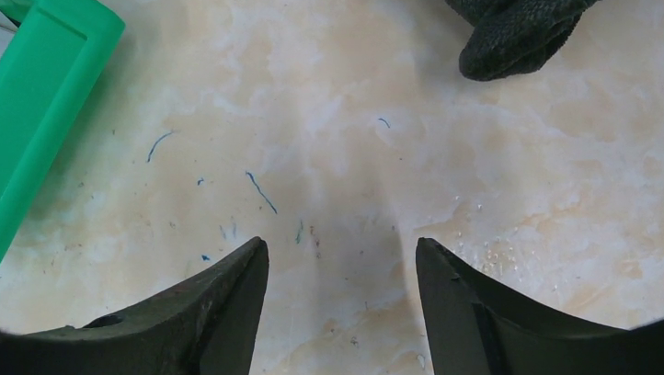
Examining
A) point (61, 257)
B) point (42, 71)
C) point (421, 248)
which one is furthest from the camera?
point (61, 257)

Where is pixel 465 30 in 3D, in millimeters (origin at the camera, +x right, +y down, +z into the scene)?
(66, -77, 193)

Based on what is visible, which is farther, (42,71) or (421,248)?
(42,71)

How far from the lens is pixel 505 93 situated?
7.35 inches

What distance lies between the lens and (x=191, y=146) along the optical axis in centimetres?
19.2

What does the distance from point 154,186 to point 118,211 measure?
20mm

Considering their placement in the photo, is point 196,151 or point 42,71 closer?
point 42,71

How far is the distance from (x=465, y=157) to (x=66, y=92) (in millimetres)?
172

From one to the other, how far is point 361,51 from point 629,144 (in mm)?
135

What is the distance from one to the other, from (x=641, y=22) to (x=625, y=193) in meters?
0.088

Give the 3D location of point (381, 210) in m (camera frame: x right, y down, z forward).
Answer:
(0.023, 0.010, 0.182)

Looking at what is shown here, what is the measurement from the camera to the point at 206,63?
19.8cm

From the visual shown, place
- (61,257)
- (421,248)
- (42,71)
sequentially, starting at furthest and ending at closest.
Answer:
(61,257), (42,71), (421,248)

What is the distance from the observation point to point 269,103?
0.193 meters

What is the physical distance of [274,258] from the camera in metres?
0.182

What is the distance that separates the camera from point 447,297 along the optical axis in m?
0.101

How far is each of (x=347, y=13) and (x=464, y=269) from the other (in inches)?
5.73

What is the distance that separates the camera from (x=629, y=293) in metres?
0.169

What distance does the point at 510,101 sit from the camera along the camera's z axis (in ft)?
0.610

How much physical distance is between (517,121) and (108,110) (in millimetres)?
197

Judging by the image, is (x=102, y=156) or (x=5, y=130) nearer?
(x=5, y=130)

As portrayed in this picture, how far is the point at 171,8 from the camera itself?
0.670 feet

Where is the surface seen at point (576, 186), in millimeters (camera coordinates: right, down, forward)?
(114, -1, 178)
